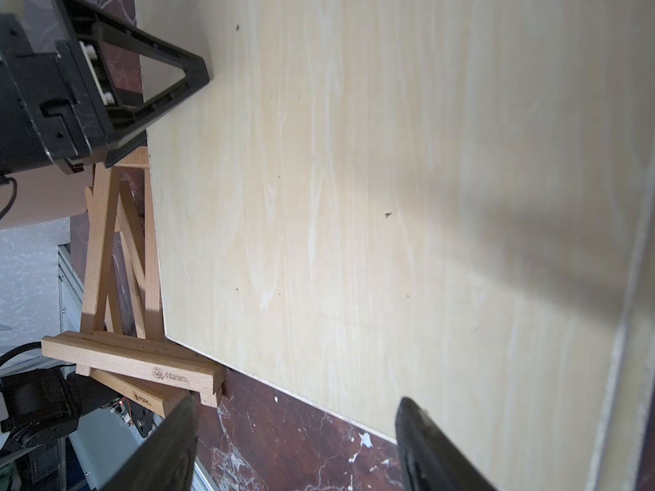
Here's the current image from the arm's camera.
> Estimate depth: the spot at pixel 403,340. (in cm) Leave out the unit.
15.6
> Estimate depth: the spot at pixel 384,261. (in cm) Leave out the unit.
15.4
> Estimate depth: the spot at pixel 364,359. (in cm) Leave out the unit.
16.8
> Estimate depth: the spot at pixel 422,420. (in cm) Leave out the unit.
8.4
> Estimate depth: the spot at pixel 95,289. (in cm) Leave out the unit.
26.9
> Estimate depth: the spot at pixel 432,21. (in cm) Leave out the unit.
12.6
